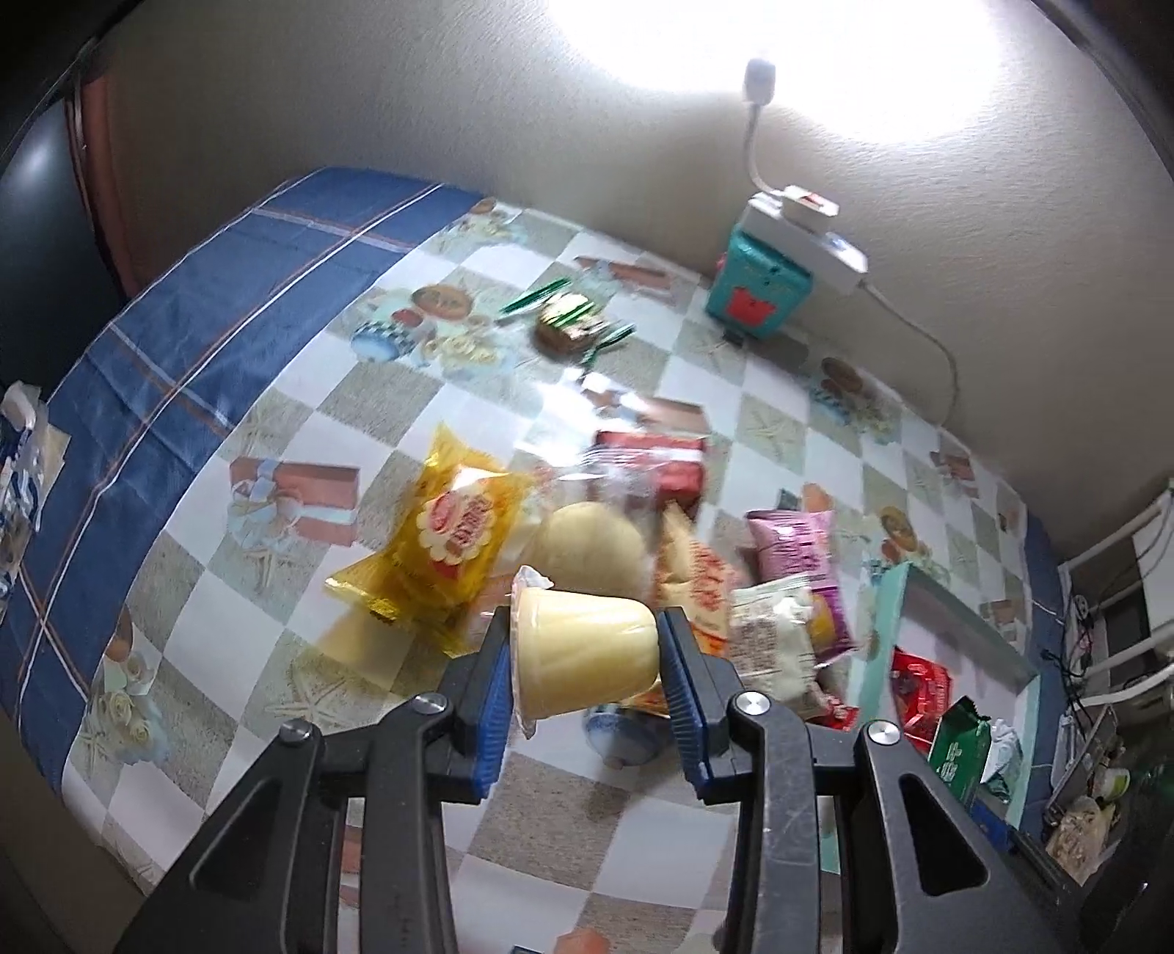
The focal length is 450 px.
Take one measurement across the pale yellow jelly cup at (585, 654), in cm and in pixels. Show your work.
Physical size ~ 2.9 cm
Edge pixels: (583, 594), (588, 706)
Size in pixels = sqrt((588 - 583)**2 + (706 - 594)**2) = 112 px
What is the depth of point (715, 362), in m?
0.359
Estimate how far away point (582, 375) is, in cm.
31.5
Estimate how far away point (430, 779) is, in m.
0.062
